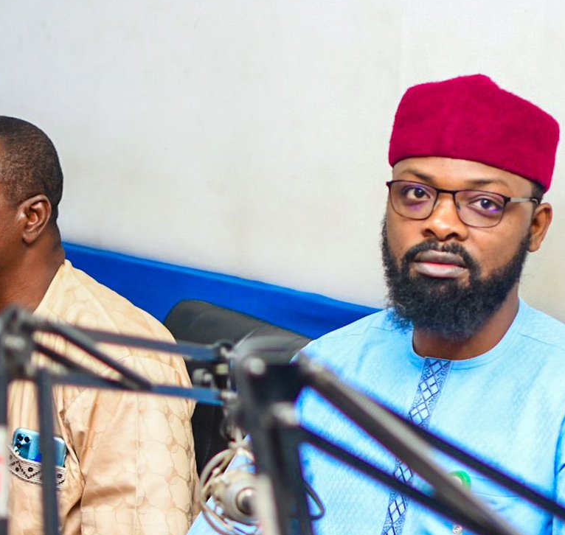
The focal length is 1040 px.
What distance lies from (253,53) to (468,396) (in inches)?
49.9

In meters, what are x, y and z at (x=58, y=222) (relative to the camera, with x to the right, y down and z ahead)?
(-0.68, -0.14, 3.20)

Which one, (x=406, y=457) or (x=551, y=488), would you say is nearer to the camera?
(x=406, y=457)

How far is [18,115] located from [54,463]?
106 inches

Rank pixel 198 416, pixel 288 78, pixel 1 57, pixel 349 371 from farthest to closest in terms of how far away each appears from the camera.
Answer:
1. pixel 1 57
2. pixel 288 78
3. pixel 198 416
4. pixel 349 371

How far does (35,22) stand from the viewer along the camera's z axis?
3159 millimetres

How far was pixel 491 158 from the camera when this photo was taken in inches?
64.4

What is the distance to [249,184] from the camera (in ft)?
8.66

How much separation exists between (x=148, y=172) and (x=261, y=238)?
0.46m

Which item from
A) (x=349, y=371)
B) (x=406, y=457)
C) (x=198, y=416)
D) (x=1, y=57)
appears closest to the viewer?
(x=406, y=457)

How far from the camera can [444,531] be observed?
154cm

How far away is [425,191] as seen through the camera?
1.69 meters

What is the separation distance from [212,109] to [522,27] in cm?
92

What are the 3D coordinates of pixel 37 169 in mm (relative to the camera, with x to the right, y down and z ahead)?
(-513, -206, 2232)

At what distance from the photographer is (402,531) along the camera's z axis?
1.57m

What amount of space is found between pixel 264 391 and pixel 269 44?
202 centimetres

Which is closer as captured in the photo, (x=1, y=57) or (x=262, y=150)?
(x=262, y=150)

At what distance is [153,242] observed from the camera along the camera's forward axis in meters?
2.92

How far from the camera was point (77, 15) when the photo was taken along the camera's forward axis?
303 cm

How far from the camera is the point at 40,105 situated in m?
3.17

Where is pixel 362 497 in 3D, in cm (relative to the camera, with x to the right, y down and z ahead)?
(13, 36, 163)

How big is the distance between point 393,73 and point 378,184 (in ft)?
0.81

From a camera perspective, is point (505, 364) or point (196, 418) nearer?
point (505, 364)
